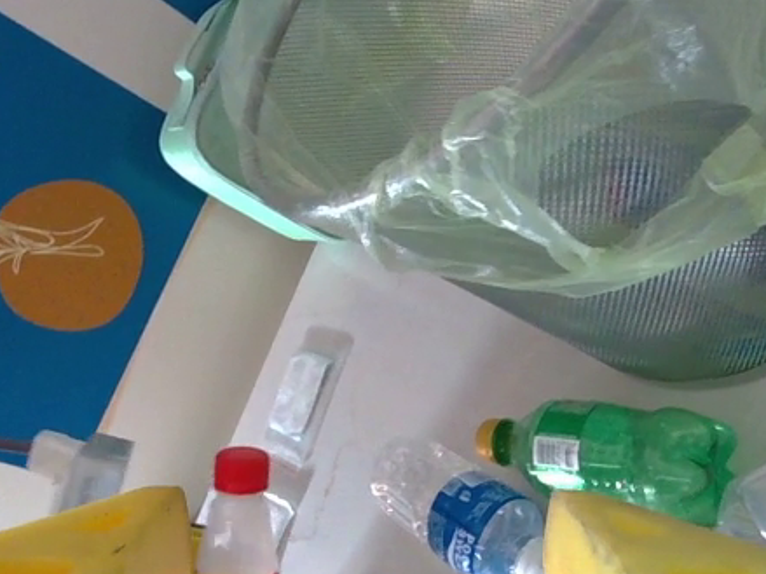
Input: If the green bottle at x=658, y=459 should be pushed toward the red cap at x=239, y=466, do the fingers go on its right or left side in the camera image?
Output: right
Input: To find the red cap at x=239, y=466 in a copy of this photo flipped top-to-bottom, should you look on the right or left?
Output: left
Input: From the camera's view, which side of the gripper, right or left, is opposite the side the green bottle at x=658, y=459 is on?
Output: left
